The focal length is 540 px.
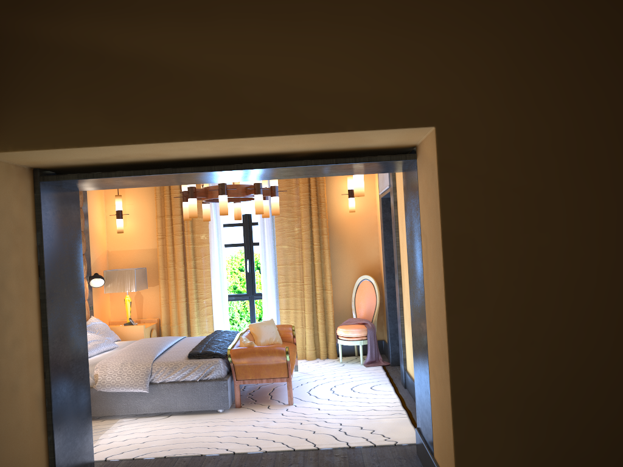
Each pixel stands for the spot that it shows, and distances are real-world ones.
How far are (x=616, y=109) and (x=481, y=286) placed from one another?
119cm

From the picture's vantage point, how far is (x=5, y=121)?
2940 mm

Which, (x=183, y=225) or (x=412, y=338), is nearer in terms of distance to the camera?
(x=412, y=338)

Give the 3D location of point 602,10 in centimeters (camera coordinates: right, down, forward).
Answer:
(157, -127, 291)

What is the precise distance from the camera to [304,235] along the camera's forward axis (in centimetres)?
750

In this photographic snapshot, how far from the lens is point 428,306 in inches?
132

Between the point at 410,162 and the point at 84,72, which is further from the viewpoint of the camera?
the point at 410,162

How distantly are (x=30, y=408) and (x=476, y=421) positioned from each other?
2.64 metres

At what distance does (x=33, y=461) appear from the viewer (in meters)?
3.30

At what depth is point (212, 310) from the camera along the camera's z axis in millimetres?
7599

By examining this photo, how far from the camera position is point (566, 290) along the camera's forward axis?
9.54 ft

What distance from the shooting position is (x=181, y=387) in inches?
207

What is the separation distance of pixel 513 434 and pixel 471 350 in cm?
51

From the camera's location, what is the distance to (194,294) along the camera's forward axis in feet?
24.7

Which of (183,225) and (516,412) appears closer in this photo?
(516,412)

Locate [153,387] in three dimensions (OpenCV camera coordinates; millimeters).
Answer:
(-1541, 1389, 5266)

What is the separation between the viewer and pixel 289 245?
7.58 meters

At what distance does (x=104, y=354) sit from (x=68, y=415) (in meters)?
2.36

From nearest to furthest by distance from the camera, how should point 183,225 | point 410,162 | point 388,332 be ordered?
point 410,162 → point 388,332 → point 183,225

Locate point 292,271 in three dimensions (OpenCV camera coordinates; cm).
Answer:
(-27, 38, 759)

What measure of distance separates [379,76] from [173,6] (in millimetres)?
1188

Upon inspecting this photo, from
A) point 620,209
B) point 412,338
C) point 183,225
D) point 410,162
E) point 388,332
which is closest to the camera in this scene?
point 620,209

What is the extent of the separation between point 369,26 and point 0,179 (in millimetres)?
2273
